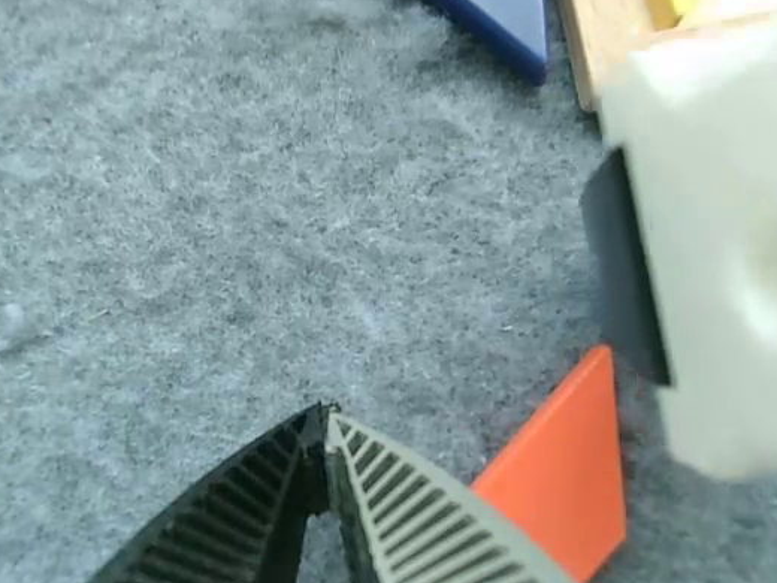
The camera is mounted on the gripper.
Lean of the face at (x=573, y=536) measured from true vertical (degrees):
86
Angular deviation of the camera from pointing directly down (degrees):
7
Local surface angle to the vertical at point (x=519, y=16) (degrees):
89
